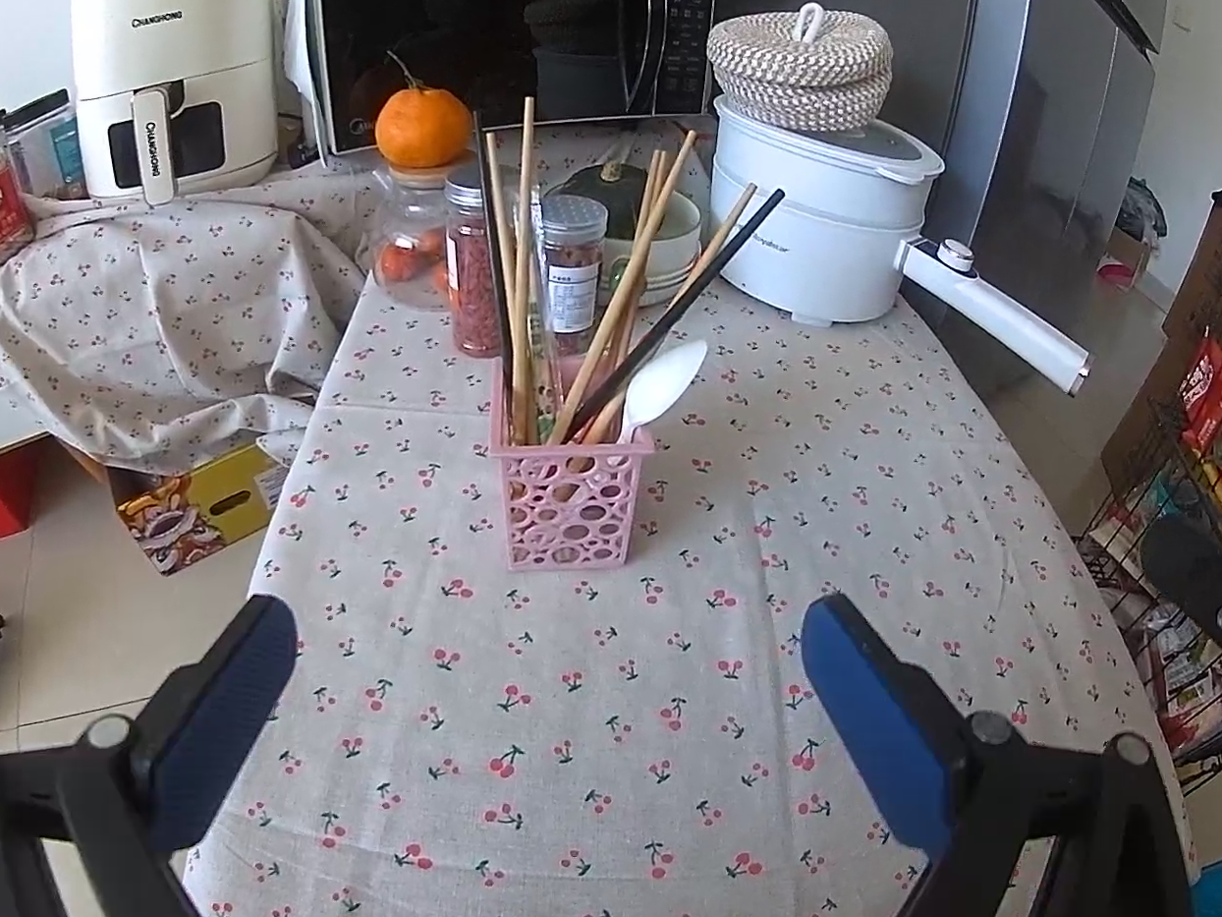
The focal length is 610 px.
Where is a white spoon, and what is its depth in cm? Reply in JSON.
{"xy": [664, 389], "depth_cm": 27.6}
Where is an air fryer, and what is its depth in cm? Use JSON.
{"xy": [176, 75], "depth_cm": 43.7}
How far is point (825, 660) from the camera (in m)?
0.096
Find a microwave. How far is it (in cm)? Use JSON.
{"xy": [515, 40], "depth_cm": 53.0}
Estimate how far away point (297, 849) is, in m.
0.214
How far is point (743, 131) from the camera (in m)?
0.465
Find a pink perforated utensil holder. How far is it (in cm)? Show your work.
Location: (571, 504)
Edges: (497, 466), (640, 473)
Span in pixels = sqrt((640 - 497)^2 + (473 - 466)^2) = 143 px
Physical span: about 7.0 cm
Depth = focal length * physical span / span in pixels = 610 * 7.0 / 143 = 29.9 cm
